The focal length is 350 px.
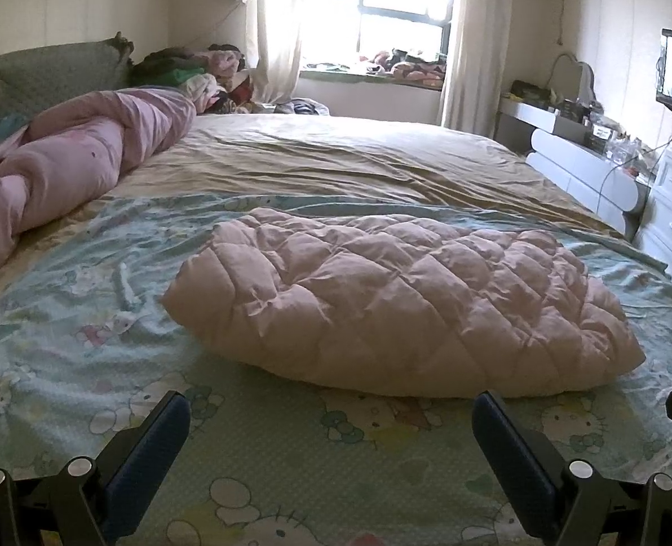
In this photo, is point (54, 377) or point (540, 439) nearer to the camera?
point (540, 439)

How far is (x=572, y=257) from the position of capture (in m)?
0.463

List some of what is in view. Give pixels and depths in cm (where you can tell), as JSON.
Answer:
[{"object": "rolled pink duvet", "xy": [25, 184]}, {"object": "pink quilted padded garment", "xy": [403, 297], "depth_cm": 31.2}, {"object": "beige sheet", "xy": [358, 161], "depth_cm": 102.5}, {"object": "grey headboard", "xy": [47, 69]}]

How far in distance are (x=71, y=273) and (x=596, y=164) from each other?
2.283 metres

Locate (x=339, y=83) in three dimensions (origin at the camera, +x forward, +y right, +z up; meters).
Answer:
(2.657, 0.038, 1.628)

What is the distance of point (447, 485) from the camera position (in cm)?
25.3

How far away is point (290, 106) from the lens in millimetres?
2441

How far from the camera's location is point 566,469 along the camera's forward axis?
0.201 feet

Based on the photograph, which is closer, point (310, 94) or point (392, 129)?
point (392, 129)

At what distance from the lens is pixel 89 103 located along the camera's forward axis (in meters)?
0.754

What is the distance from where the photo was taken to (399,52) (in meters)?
2.597

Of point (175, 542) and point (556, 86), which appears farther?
point (556, 86)

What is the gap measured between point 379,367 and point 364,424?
6.1 cm

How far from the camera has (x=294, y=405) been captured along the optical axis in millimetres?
315

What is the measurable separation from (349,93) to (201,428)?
9.690 feet

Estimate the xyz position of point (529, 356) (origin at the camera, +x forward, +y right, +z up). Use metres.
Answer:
(0.307, 0.198, -0.081)

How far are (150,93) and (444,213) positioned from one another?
1063mm

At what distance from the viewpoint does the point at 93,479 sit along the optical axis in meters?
0.056
